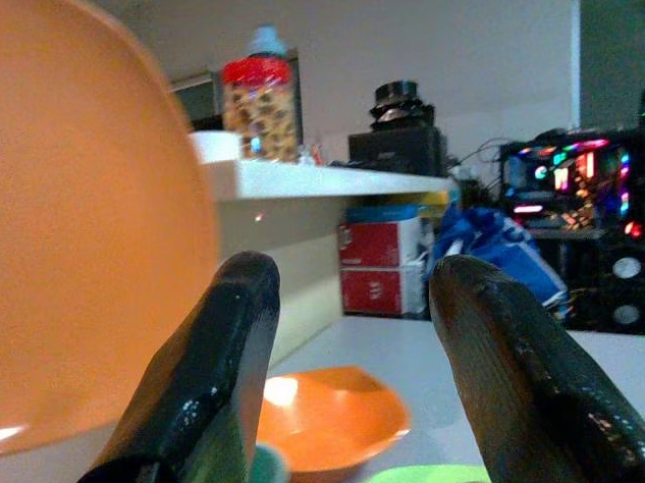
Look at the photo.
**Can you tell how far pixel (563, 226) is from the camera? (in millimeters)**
1184 millimeters.

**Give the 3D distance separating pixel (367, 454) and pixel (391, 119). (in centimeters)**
Roughly 92.3 centimeters in a straight line.

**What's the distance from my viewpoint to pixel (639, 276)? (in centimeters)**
Its depth is about 91.9 centimeters.

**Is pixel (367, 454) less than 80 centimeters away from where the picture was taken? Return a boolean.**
true

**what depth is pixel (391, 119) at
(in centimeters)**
About 110.1 centimeters from the camera.

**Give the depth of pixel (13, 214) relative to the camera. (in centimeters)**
Somewhere near 19.3 centimeters.

